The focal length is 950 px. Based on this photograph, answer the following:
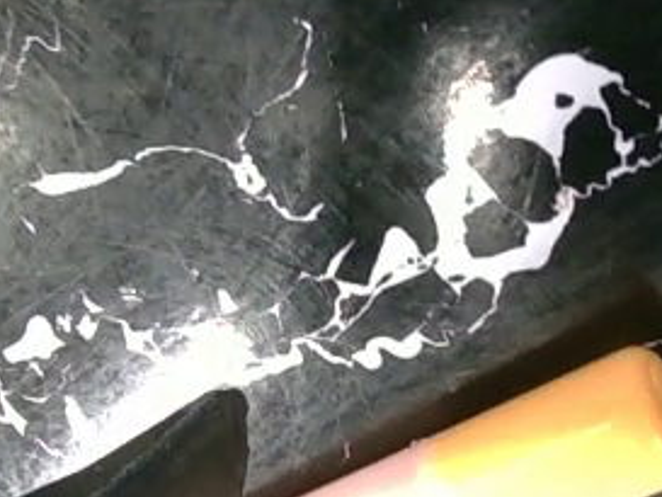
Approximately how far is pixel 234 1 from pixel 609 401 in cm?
8.2

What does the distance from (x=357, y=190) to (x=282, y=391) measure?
45 mm

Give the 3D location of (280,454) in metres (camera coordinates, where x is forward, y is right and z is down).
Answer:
(0.185, -0.009, 0.040)

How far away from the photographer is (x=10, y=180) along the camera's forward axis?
0.173m

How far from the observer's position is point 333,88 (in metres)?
0.146

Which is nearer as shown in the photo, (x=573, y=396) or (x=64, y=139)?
(x=573, y=396)

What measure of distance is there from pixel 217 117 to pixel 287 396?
2.13 inches

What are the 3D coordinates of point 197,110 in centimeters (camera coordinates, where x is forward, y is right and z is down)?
(15.5, -2.0, -2.2)

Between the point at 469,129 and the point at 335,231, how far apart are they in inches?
1.15

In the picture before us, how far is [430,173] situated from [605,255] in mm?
30

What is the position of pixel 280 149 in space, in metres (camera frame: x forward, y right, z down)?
(0.154, -0.008, -0.016)

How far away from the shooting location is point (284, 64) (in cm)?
14.7

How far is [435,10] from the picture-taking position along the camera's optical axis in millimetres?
136

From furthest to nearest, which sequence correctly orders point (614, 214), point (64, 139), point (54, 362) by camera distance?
point (54, 362) → point (64, 139) → point (614, 214)

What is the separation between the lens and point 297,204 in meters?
0.158

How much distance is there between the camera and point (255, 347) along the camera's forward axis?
6.86 inches

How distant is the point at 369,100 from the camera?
14.5cm

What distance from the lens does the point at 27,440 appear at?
0.668 ft

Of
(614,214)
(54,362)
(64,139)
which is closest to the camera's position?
(614,214)

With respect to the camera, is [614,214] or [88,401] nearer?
[614,214]

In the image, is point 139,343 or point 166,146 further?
point 139,343

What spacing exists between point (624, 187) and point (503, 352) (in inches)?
1.45

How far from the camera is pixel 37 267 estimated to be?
0.592ft
